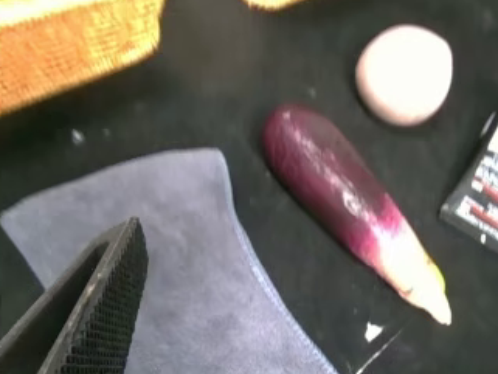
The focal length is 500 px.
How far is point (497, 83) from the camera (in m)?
0.437
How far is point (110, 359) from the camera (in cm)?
10.1
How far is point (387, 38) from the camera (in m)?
0.345
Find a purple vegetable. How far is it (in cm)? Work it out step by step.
Location: (311, 155)
Endpoints: (272, 113), (450, 314)
Span in pixels = √((450 − 272)² + (314 − 113)²) = 268 px
Real span ≈ 17.0 cm
Depth = focal length × real span / span in pixels = 500 × 17.0 / 268 = 31.7 cm
